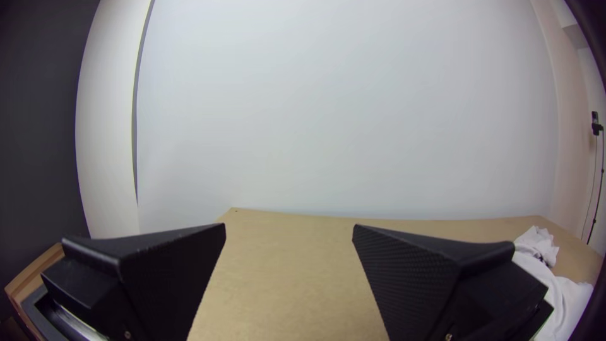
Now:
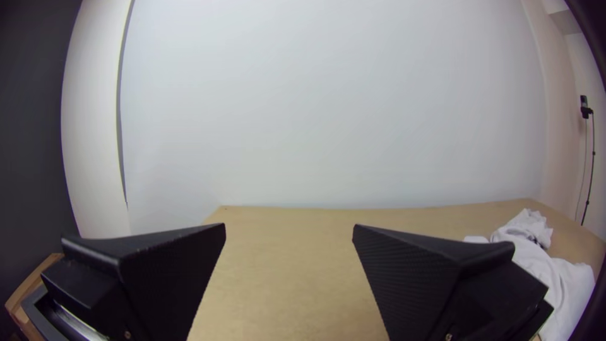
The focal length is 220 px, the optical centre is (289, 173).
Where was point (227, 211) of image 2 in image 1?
[237, 213]
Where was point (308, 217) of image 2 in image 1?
[319, 225]
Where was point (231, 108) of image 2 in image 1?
[248, 113]
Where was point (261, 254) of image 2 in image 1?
[270, 259]
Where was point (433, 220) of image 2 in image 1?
[443, 233]
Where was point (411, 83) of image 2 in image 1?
[426, 94]
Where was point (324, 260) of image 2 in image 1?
[333, 268]
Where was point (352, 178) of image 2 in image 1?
[365, 188]
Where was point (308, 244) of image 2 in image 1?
[318, 252]
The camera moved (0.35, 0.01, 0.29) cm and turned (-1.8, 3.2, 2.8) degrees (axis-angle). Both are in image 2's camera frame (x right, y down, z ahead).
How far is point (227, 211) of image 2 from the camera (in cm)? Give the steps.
In image 1: (237, 213)
Lens distortion: small
With the camera's turn undone = (237, 213) rotated by (1.8, -3.2, -2.8) degrees = (226, 209)
Parallax in y = 209 - 211 = -2 px, too small to triangulate
Depth by eye ≈ 55.2 cm
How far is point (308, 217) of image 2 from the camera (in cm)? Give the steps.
In image 1: (319, 225)
Lens distortion: small
With the camera's turn undone = (319, 225) rotated by (1.8, -3.2, -2.8) degrees = (309, 216)
Parallax in x = 309 - 308 = 1 px, too small to triangulate
Depth by eye ≈ 51.3 cm
